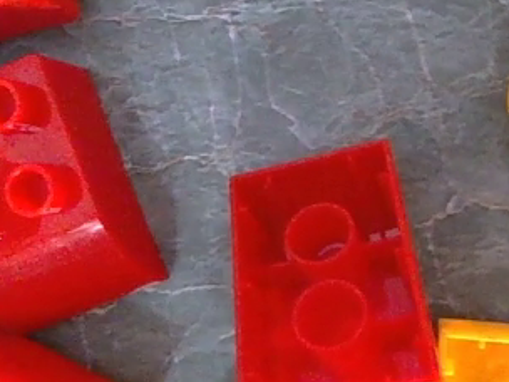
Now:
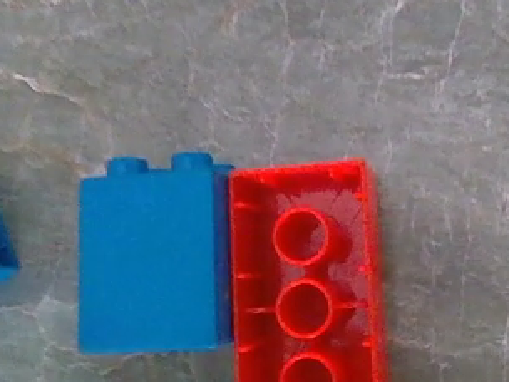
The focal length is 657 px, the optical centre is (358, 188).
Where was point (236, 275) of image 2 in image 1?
out of view
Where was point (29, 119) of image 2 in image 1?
out of view
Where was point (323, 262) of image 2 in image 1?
out of view
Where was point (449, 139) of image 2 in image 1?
out of view
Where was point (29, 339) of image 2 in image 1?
out of view
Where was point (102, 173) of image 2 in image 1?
out of view
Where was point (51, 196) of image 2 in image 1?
out of view
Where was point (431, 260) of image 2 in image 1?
out of view
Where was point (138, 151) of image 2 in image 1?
out of view
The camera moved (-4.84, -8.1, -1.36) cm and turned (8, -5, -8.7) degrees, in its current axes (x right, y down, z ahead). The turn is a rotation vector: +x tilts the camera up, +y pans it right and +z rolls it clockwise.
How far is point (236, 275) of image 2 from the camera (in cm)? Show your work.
In image 1: out of view, so can't triangulate
Estimated depth ~ 14.3 cm
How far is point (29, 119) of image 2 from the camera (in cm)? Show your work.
In image 1: out of view, so can't triangulate
Estimated depth ~ 18.5 cm
